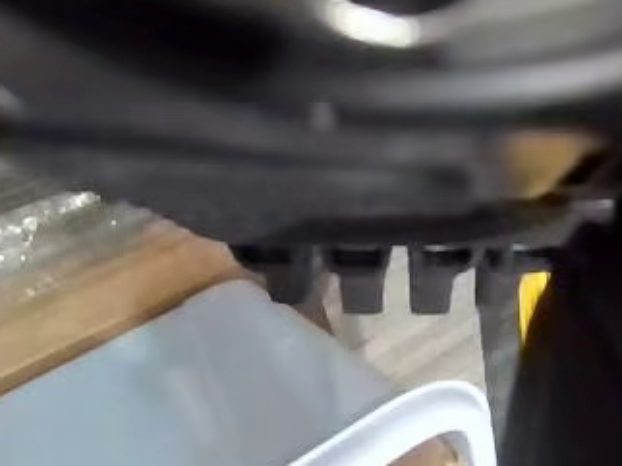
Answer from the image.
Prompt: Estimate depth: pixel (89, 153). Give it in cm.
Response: 5.6 cm

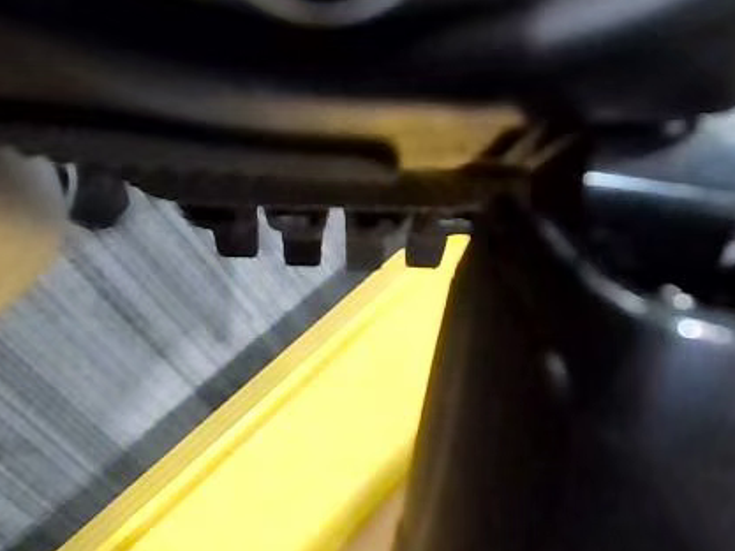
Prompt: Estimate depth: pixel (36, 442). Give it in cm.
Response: 59.4 cm

